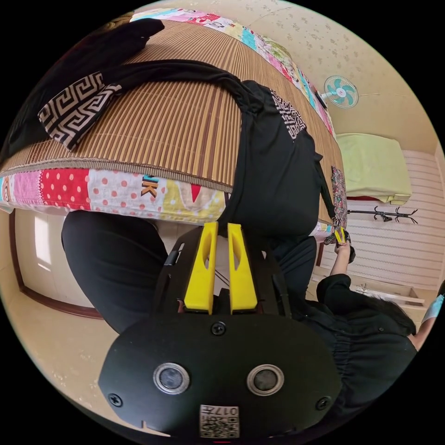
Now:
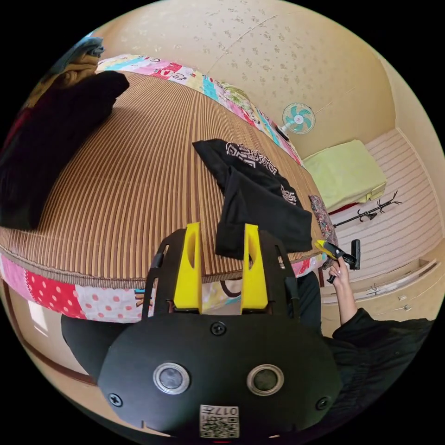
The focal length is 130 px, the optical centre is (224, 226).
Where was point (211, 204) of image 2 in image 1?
[229, 125]
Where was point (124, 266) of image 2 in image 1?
[140, 154]
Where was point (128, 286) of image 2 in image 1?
[138, 171]
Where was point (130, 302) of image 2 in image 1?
[136, 189]
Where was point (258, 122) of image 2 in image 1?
[296, 80]
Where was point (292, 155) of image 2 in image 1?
[326, 123]
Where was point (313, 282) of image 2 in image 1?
[312, 245]
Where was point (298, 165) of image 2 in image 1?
[330, 134]
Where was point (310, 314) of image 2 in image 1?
[300, 273]
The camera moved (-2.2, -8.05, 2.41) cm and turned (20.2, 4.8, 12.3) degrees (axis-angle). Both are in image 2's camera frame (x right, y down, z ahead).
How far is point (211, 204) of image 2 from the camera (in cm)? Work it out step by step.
In image 1: (229, 125)
Lens distortion: too large to triangulate
Depth by eye ≈ 29.7 cm
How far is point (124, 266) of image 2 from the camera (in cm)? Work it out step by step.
In image 1: (140, 154)
Lens distortion: too large to triangulate
Depth by eye ≈ 15.4 cm
